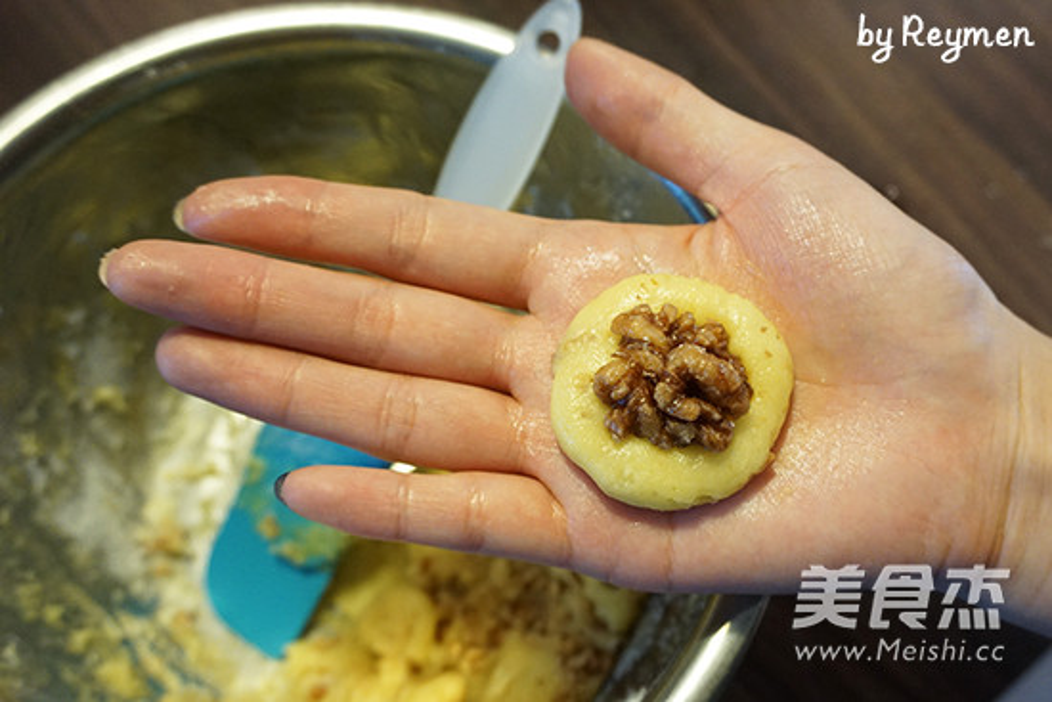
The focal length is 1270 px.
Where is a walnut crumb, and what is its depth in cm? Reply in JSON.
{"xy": [672, 381], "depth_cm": 23.6}
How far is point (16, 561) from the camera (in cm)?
28.4
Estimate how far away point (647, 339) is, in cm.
24.2
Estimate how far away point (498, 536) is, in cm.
24.8
